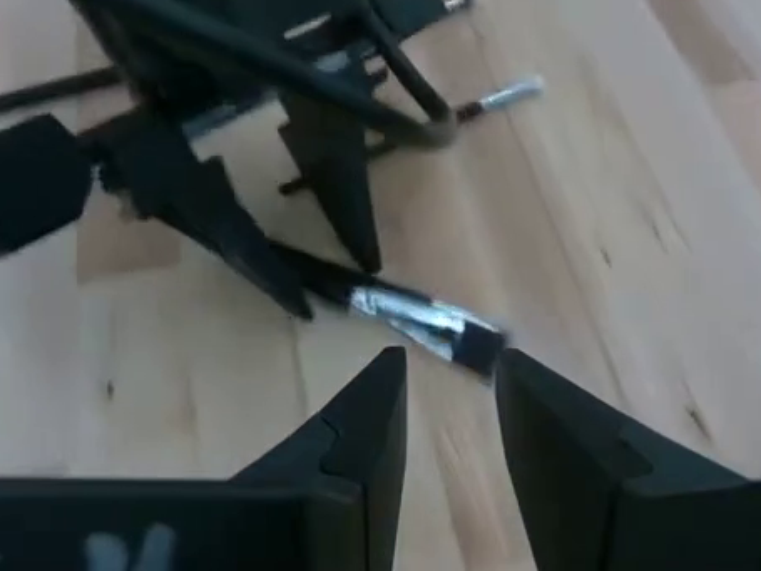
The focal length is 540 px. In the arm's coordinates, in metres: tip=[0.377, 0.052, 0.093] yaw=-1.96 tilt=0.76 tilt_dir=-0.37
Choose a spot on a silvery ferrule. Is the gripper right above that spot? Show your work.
Silvery ferrule: pixel (423, 322)
Spot straight below the gripper: (430, 429)
Gap right in the picture ≈ -0.002 m
Gap up in the picture ≈ 0.041 m
Picture right, in the arm's axes = (cos(yaw), sin(yaw)) = (cos(-1.96), sin(-1.96)) = (-0.379, -0.925)
Picture up, in the arm's axes = (-sin(yaw), cos(yaw)) = (0.925, -0.379)
Move = gap right × picture right + gap up × picture up = -0.002 × (-0.379, -0.925) + 0.041 × (0.925, -0.379) = (0.039, -0.014) m
New position = tip + move = (0.377, 0.052) + (0.039, -0.014) = (0.416, 0.038) m
Length of the move = √(0.039² + (-0.014)²) = 0.041 m
Lined up (within 0.02 m)? 0.041 ≥ 0.02, so no
